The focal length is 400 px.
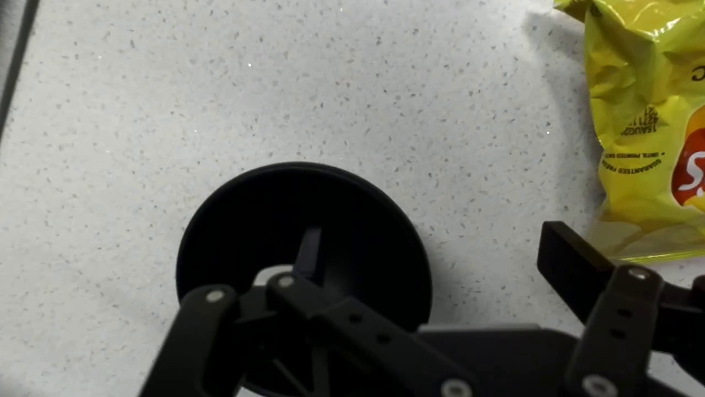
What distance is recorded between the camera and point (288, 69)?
241mm

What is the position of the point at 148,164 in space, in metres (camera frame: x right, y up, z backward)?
(-0.134, 0.023, -0.261)

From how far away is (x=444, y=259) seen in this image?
0.26 meters

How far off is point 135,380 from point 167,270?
0.308 ft

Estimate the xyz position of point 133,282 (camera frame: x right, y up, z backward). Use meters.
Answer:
(-0.155, -0.057, -0.280)

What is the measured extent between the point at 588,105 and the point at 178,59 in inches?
9.51

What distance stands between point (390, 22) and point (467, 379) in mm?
206

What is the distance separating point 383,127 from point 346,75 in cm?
3.7

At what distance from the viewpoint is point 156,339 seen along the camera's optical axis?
288 millimetres

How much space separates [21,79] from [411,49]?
0.25 m

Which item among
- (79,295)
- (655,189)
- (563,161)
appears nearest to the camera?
(655,189)

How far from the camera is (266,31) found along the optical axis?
237 millimetres

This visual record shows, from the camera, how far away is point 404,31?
0.756 feet

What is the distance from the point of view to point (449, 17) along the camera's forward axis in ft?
0.74

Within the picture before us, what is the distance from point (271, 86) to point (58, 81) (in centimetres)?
13.8

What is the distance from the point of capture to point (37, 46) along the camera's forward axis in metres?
0.25

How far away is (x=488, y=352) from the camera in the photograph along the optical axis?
9.0 cm

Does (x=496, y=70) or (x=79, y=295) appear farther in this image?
(x=79, y=295)

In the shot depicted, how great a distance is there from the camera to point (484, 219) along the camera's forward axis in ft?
0.81

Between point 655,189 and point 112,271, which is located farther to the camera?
point 112,271

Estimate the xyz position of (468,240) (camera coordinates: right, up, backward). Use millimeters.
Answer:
(70, -25, -252)

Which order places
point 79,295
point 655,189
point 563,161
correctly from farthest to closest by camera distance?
1. point 79,295
2. point 563,161
3. point 655,189

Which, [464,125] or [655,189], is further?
[464,125]
